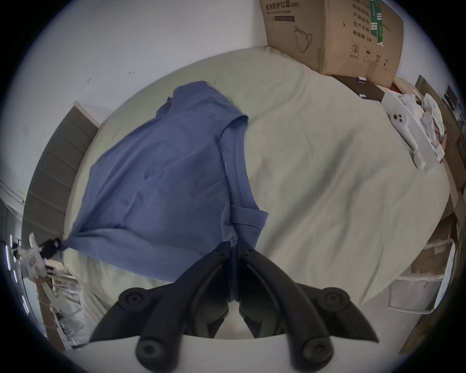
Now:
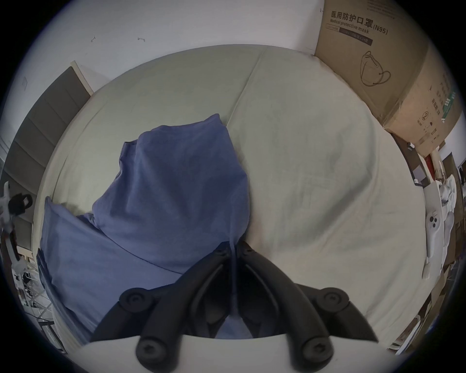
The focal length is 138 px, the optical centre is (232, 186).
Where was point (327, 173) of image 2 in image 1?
[260, 101]
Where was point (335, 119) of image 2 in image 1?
[269, 80]
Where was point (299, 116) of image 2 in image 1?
[244, 86]
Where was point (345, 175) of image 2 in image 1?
[273, 99]
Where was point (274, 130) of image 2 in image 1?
[230, 96]
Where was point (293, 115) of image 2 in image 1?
[241, 87]
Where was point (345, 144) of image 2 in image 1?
[275, 88]
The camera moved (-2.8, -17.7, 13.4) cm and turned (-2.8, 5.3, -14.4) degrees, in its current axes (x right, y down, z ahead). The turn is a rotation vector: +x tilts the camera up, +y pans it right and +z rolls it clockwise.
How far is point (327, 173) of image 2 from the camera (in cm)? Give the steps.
Same point in image 1: (260, 101)
Lens distortion: too large to triangulate
Estimated depth ~ 14.3 cm
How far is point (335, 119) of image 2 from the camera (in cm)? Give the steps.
Same point in image 1: (269, 80)
Lens distortion: too large to triangulate
Estimated depth ~ 18.4 cm
